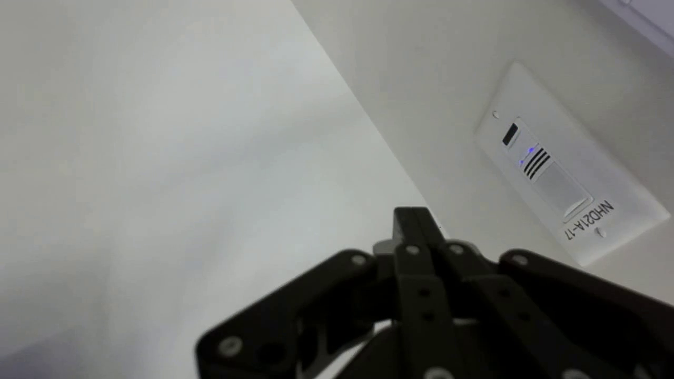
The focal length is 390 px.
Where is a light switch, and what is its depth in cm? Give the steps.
Location: (562, 168)
Opposite edges: (490, 103), (627, 242)
Apparent span = sqrt((627 - 490)^2 + (242 - 103)^2) = 195 px
Actual span: about 11.5 cm
Distance from the camera = focal length * actual span / apparent span = 390 * 11.5 / 195 = 23.0 cm
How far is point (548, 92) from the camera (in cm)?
22.2
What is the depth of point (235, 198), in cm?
41.0
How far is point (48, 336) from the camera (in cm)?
34.2
